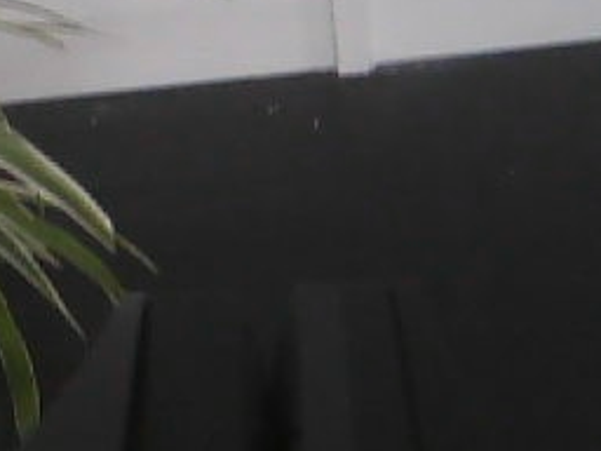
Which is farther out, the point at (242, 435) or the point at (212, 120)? point at (212, 120)
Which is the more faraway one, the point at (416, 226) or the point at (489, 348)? point at (416, 226)
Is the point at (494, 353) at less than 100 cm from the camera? Yes
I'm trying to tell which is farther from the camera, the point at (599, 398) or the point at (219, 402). point at (599, 398)
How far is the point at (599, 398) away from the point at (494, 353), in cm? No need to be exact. 6
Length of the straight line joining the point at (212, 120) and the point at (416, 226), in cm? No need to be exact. 19
